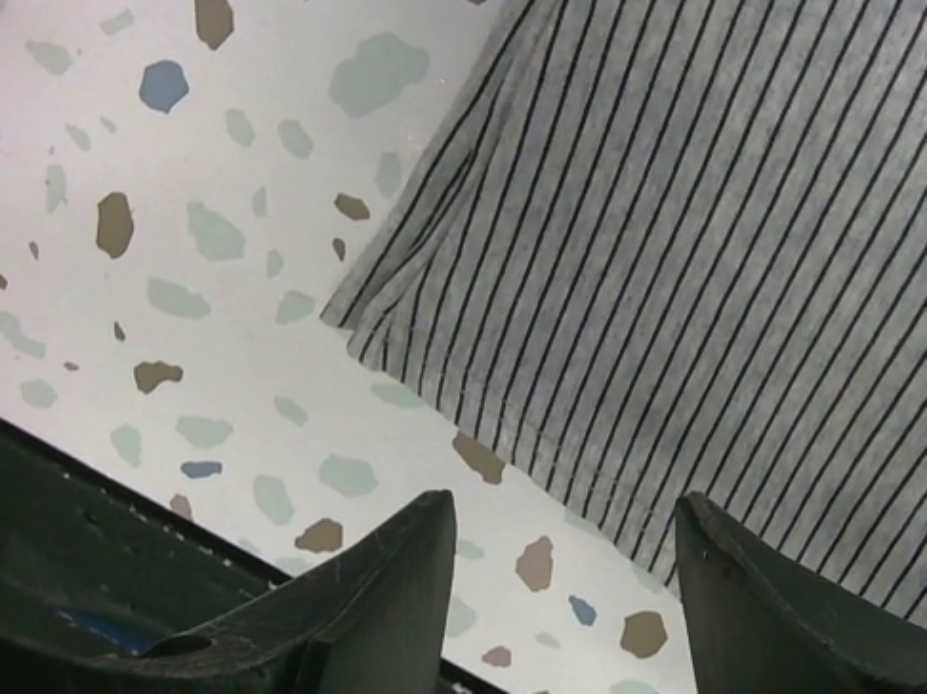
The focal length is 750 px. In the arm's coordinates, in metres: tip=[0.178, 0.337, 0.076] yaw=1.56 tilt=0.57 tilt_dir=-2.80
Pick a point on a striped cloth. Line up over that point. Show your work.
Striped cloth: pixel (779, 233)
Spot straight below the gripper: (614, 406)
Error right in the picture ≈ 0.039 m
Error up in the picture ≈ 0.047 m
Picture right, in the arm's axes = (cos(yaw), sin(yaw)) = (cos(1.56), sin(1.56)) = (0.011, 1.000)
Picture up, in the arm's axes = (-sin(yaw), cos(yaw)) = (-1.000, 0.011)
Move = error right · picture right + error up · picture up = 0.039 · (0.011, 1.000) + 0.047 · (-1.000, 0.011) = (-0.047, 0.040) m
New position = tip + move = (0.178, 0.337) + (-0.047, 0.040) = (0.131, 0.377) m
Distance to move = √((-0.047)² + 0.040²) = 0.062 m
Lined up before the move (within 0.02 m)? 0.062 ≥ 0.02, so no
